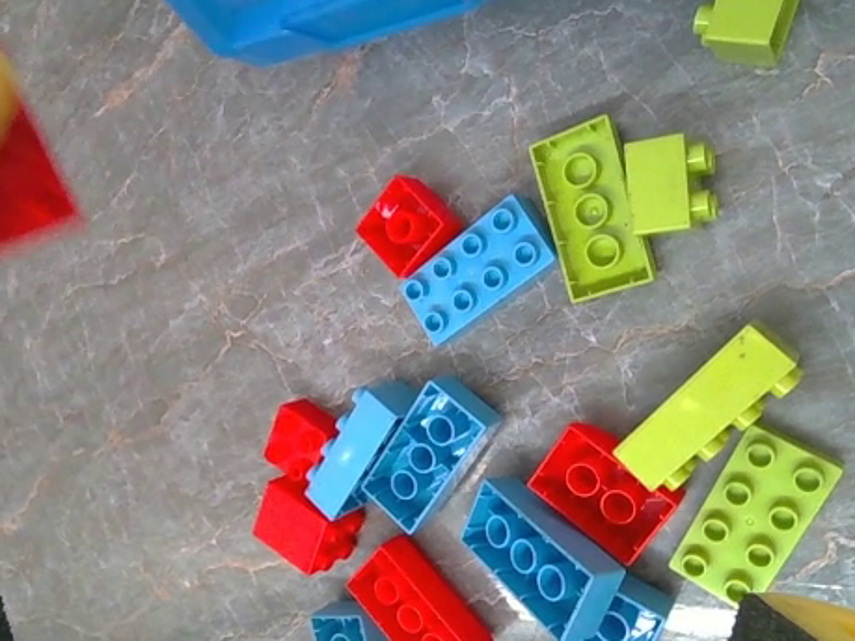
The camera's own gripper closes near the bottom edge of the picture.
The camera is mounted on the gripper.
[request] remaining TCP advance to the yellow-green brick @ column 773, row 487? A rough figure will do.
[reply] about 14 centimeters
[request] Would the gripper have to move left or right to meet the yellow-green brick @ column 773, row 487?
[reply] right
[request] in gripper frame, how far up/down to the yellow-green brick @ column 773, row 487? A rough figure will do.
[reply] down: 8 centimeters
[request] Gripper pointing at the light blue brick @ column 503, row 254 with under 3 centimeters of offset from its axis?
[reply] no
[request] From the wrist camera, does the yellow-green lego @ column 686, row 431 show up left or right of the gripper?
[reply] right
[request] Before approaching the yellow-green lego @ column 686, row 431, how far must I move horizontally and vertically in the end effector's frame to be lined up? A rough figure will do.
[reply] right: 11 centimeters, down: 6 centimeters
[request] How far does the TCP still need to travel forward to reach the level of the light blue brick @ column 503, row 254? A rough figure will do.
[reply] about 21 centimeters
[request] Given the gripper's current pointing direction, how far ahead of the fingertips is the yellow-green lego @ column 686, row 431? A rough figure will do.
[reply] about 14 centimeters
